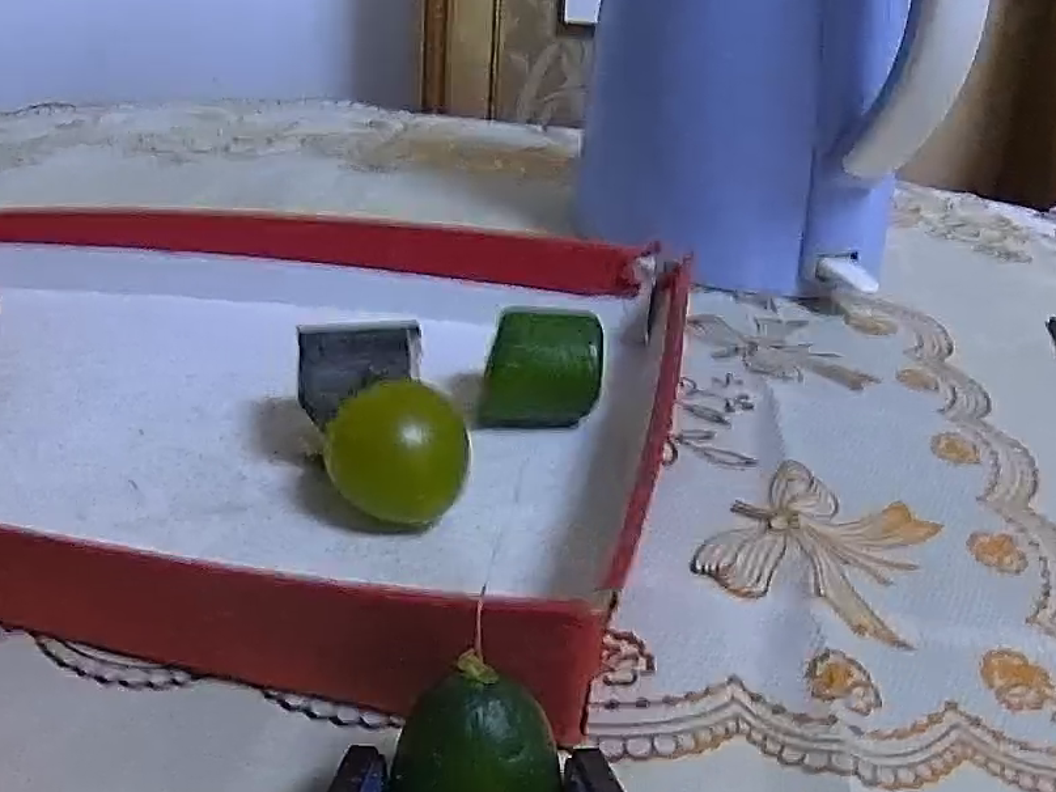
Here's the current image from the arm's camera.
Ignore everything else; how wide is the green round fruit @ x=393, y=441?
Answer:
3.5 centimeters
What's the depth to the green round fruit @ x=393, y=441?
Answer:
22.7 centimeters
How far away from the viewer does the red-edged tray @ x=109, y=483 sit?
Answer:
25.4 centimeters
